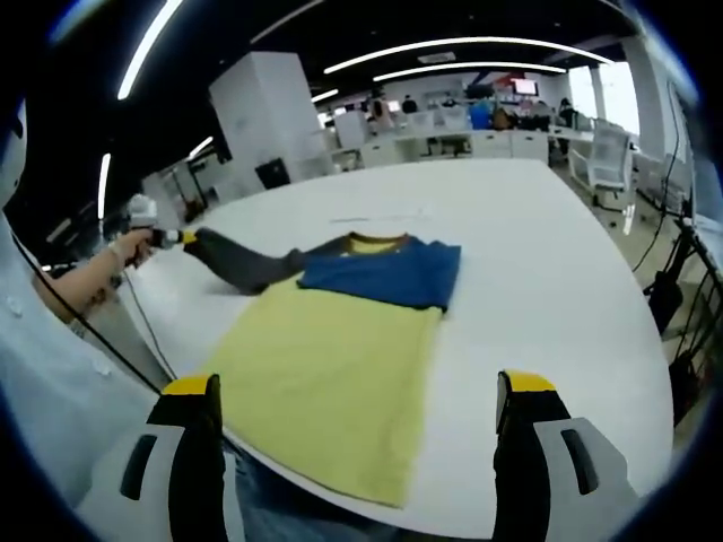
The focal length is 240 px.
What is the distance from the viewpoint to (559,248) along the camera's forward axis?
0.33 m

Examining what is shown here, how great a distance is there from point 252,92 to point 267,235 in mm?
2888

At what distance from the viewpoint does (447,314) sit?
306 mm

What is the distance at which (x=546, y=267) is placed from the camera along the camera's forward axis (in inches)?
12.10

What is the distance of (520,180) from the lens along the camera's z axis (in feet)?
2.00

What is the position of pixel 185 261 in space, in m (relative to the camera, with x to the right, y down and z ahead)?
(-0.761, -0.046, 0.873)

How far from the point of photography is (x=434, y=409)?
208 mm

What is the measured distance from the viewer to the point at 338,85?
4.96 metres

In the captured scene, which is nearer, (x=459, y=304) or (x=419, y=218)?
(x=459, y=304)

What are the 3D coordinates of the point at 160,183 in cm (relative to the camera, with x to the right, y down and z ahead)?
(-484.1, -218.8, 415.6)

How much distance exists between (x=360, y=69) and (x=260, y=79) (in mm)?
3705

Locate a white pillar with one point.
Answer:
(277, 113)

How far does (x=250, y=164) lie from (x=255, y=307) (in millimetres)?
3276

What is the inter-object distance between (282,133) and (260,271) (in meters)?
2.84

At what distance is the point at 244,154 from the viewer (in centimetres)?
288.1

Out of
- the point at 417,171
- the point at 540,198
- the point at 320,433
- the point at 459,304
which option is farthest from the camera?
the point at 417,171

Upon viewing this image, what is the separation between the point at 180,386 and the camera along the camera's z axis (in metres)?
0.08

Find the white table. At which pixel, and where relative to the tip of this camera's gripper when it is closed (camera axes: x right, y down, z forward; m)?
(542,260), offset (0.308, -0.075, 0.193)

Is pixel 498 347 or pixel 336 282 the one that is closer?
pixel 498 347
